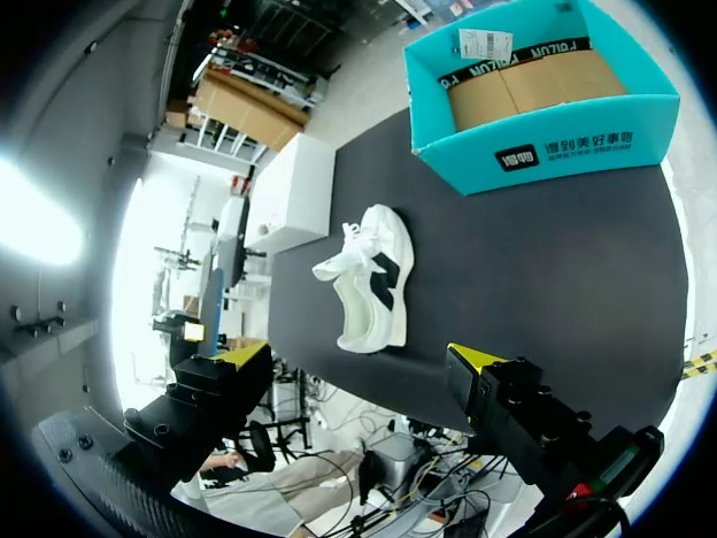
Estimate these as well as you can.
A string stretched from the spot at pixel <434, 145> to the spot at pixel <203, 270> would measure 3.63 m.
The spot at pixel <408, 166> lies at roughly 0.49 m from the camera.
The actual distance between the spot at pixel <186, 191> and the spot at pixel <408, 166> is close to 5.11 m.
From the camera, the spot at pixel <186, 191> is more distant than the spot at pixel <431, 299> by 3.45 m.
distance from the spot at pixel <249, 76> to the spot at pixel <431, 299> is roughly 3.52 m
